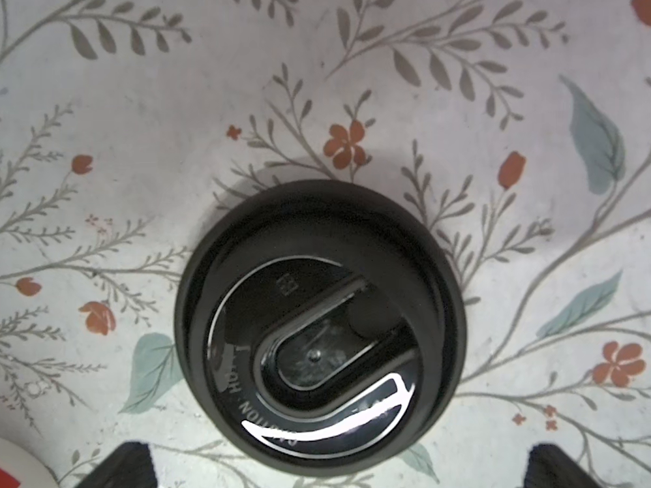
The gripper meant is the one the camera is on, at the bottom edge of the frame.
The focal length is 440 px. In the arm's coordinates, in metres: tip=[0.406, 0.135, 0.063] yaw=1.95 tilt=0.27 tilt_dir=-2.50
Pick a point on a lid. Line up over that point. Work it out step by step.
Lid: at (320, 327)
Going straight down, the gripper lands at: (349, 387)
Error right in the picture ≈ -0.009 m
Error up in the picture ≈ 0.016 m
Picture right, in the arm's axes = (cos(yaw), sin(yaw)) = (cos(1.95), sin(1.95)) = (-0.370, 0.929)
Picture up, in the arm's axes = (-sin(yaw), cos(yaw)) = (-0.929, -0.370)
Move = error right × picture right + error up × picture up = -0.009 × (-0.370, 0.929) + 0.016 × (-0.929, -0.370) = (-0.012, -0.014) m
New position = tip + move = (0.406, 0.135) + (-0.012, -0.014) = (0.394, 0.121) m
Distance to move = √((-0.012)² + (-0.014)²) = 0.018 m
Already lined up (within 0.02 m)? 0.018 < 0.02, so yes
